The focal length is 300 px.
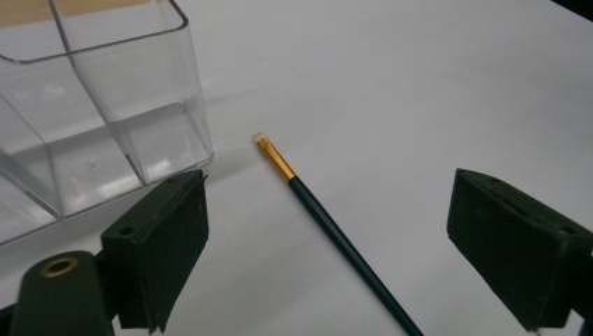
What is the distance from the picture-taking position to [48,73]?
0.10m

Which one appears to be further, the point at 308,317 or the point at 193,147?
the point at 193,147

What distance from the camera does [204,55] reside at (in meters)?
0.24

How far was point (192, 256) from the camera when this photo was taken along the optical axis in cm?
8.7

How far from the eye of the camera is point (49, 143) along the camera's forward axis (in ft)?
0.39

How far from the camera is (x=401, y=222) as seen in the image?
172 millimetres

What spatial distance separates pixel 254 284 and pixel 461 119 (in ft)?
0.63

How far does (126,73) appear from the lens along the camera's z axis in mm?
116

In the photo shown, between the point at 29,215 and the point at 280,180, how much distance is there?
0.12 m

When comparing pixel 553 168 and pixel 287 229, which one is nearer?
pixel 287 229

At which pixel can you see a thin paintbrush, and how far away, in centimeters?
(329, 231), 16.2 centimeters

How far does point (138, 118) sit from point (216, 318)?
96 mm

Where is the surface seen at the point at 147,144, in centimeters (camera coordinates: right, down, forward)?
(-7.2, -1.1, 14.8)

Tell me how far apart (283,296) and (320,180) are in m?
0.07

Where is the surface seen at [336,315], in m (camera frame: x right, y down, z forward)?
(0.019, 0.069, 0.140)

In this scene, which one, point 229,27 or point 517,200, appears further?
point 229,27

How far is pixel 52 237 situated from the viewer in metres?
0.15

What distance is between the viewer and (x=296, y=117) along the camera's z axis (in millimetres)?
214
